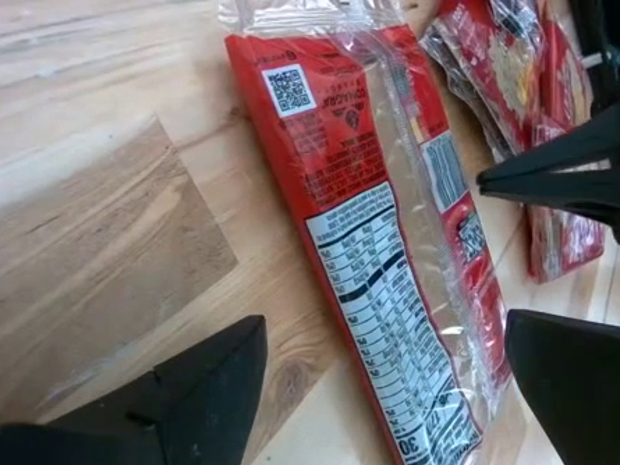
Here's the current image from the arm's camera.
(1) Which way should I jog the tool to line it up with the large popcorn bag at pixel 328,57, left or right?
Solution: left
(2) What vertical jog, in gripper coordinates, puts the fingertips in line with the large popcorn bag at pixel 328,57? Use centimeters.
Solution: up: 6.5
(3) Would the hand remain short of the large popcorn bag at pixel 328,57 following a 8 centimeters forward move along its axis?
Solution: no
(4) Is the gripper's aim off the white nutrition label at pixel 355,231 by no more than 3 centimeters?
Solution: yes
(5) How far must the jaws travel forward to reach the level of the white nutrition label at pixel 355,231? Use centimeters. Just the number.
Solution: 3.2
